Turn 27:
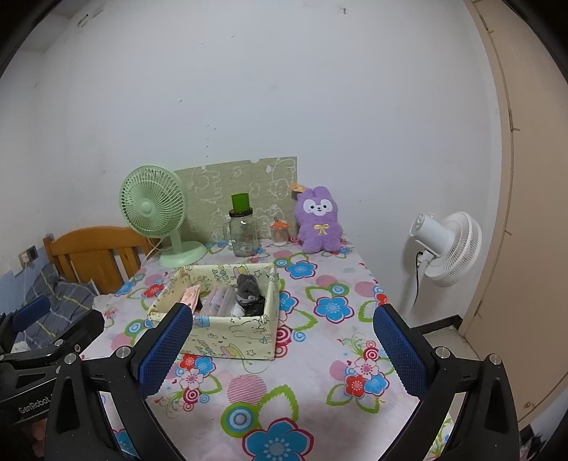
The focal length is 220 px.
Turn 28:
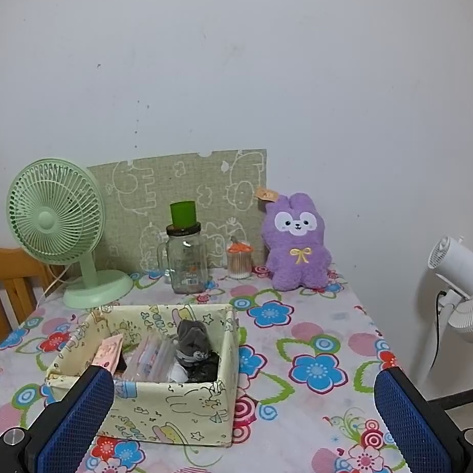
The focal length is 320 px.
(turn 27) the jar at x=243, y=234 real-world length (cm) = 19.3
